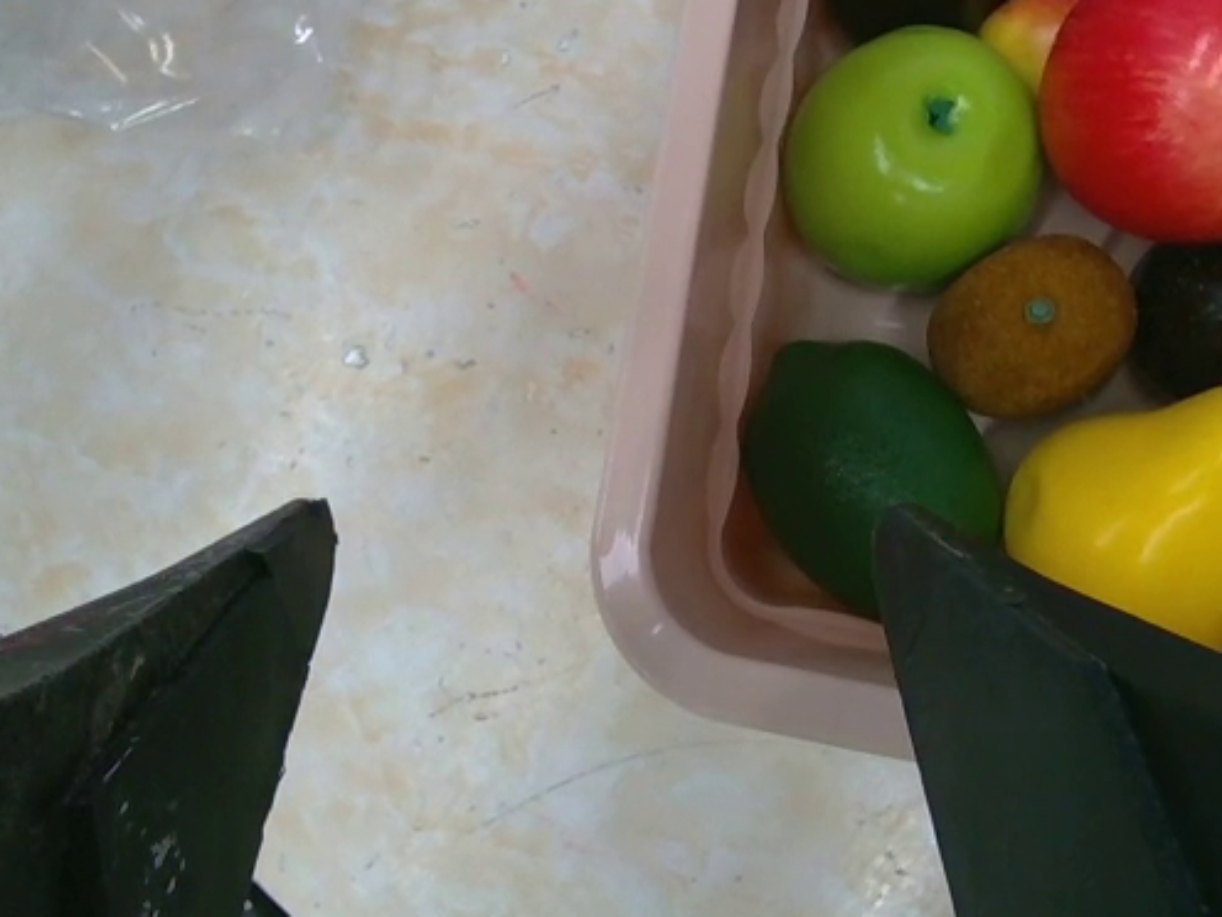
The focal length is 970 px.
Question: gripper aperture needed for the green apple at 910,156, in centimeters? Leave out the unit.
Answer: 7.6

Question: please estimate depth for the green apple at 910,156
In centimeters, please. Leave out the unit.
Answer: 27.2

